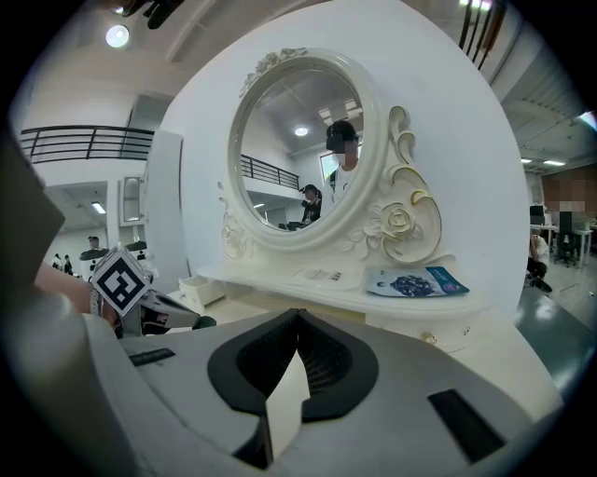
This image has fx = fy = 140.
Of the surface at (x=257, y=233) and the surface at (x=420, y=218), the camera is farther from the surface at (x=257, y=233).
Checking the surface at (x=256, y=137) against the surface at (x=354, y=275), the one with less depth is the surface at (x=354, y=275).
From where the picture was taken, the surface at (x=386, y=257) is about 0.247 m away.
The depth at the surface at (x=426, y=222) is 0.196 m.
Measured from the camera, the surface at (x=425, y=289) is 0.148 m away.
The 3D distance between the surface at (x=354, y=275) and the surface at (x=386, y=257) comes to 0.075 m.
The surface at (x=257, y=233) lies at a distance from the surface at (x=420, y=218) of about 0.391 m.
